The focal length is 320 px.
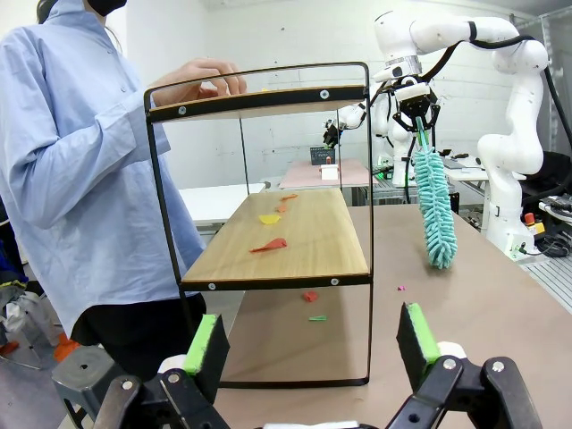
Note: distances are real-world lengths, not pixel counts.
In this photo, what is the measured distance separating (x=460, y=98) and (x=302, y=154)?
199.8 cm

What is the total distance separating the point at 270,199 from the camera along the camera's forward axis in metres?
0.635

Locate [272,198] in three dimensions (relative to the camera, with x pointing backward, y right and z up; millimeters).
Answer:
(-644, -28, 41)

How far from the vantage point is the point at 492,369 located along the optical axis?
0.264 feet

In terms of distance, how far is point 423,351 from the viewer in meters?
0.098

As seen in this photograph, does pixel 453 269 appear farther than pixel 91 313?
Yes

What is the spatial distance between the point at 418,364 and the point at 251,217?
447 mm

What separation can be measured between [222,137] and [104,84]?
10.447 ft

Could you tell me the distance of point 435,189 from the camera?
654 mm

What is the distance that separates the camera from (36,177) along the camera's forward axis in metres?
0.323

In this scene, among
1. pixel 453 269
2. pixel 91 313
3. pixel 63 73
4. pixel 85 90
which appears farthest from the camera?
pixel 453 269

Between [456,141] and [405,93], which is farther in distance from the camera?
[456,141]

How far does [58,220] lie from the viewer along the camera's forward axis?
1.194 feet

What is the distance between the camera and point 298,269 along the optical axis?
0.337m

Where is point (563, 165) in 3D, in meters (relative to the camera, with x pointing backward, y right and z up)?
(-2.034, 2.408, 0.466)

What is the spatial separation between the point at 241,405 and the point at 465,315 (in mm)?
376

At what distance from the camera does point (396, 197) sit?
79.33 inches

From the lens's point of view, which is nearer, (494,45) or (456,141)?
(494,45)

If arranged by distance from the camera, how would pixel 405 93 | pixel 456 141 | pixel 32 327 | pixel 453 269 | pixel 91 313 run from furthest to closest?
pixel 456 141, pixel 32 327, pixel 405 93, pixel 453 269, pixel 91 313

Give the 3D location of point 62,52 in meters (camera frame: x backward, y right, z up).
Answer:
(-0.365, -0.346, 0.258)

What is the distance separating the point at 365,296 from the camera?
0.567 metres

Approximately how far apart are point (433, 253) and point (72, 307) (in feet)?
2.239

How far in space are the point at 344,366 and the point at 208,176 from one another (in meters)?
2.962
